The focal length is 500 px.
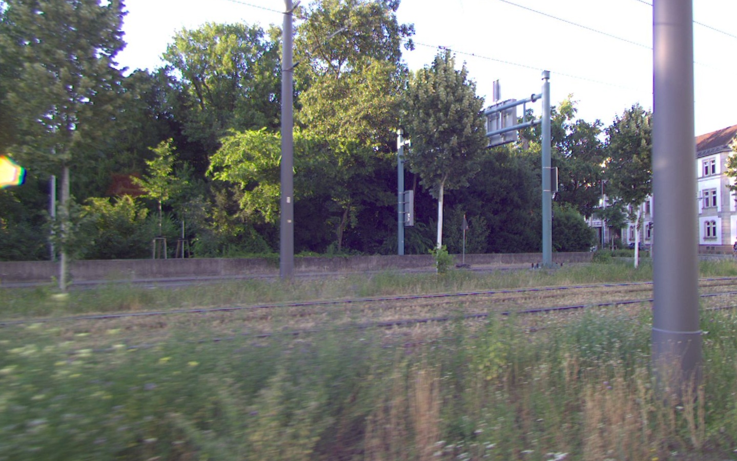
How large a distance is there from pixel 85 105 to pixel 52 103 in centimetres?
69

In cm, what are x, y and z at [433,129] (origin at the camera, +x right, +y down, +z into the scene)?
(196, -290, 1496)

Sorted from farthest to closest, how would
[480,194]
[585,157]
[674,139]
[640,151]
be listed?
[585,157] > [480,194] > [640,151] > [674,139]

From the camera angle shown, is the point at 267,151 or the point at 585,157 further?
the point at 585,157

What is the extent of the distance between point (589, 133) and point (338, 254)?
4069 cm

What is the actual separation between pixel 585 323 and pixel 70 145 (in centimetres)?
1100

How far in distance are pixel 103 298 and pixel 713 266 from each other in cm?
2045

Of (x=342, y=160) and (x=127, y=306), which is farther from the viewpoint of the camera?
(x=342, y=160)

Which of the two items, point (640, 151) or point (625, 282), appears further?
point (640, 151)

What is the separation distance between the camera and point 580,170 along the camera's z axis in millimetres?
54329

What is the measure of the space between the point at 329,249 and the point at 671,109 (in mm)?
23249

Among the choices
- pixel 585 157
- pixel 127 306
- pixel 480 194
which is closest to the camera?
pixel 127 306

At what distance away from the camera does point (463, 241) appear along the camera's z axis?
30.2 meters

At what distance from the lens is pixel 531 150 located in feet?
167

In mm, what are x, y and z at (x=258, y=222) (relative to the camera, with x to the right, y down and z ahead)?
(-5679, -382, 26726)

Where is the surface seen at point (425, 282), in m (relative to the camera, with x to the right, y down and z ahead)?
(1.48, 1.30, 13.03)

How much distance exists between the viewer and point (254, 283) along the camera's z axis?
469 inches

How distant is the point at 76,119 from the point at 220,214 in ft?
46.2

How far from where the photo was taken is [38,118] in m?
11.1

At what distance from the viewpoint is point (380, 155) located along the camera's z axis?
104ft

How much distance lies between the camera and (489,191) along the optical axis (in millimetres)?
32591

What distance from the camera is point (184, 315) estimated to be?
27.8ft

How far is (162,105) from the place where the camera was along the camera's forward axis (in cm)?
4340
